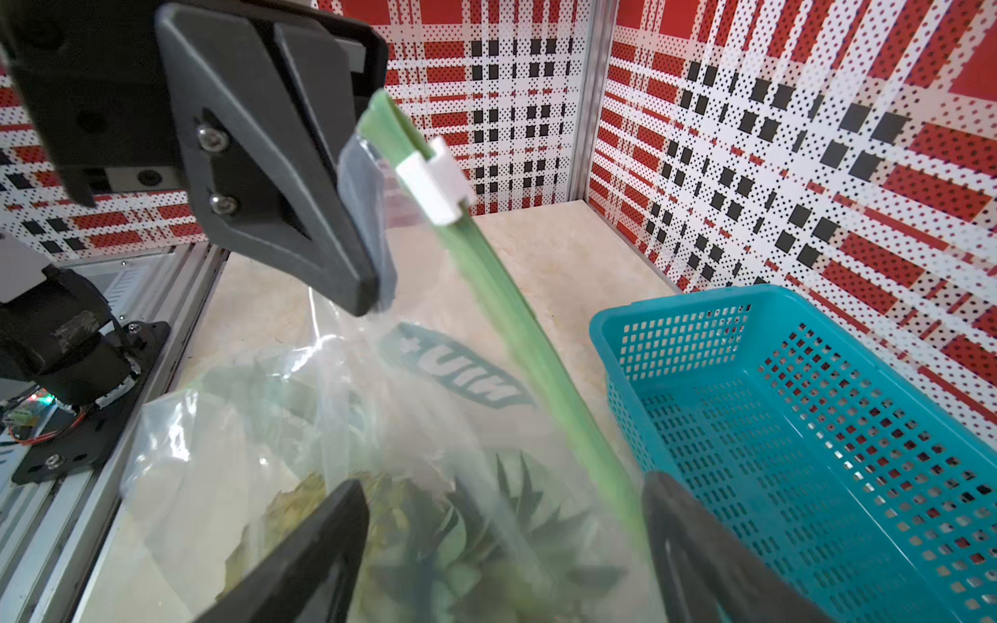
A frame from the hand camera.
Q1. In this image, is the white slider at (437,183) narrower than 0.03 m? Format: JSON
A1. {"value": true}

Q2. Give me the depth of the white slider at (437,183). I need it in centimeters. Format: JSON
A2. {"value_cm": 8.1}

